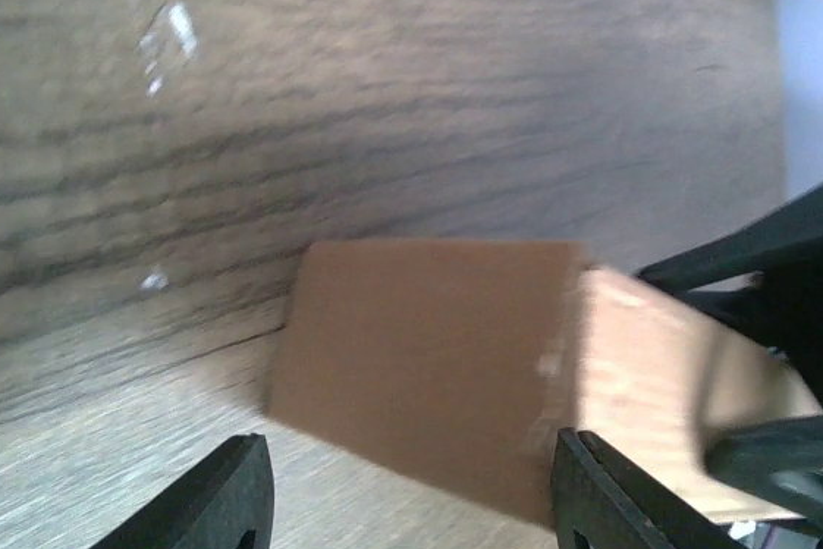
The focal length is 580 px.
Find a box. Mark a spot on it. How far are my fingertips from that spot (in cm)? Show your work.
Where the fingertips would meet: pixel (413, 467), depth ≈ 9.5 cm
Box: pixel (437, 358), depth ≈ 11.8 cm
Ahead = object depth - fingertip depth = 11.8 - 9.5 = 2.3 cm
Right of the fingertips ≈ 0.5 cm
Down from the fingertips ≈ -1.4 cm
Straight-line distance = √(ahead² + right² + down²) = √(2.3² + 0.5² + (-1.4)²) = 2.7 cm
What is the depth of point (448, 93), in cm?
21.6
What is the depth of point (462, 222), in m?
0.222
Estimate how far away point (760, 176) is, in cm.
52.0
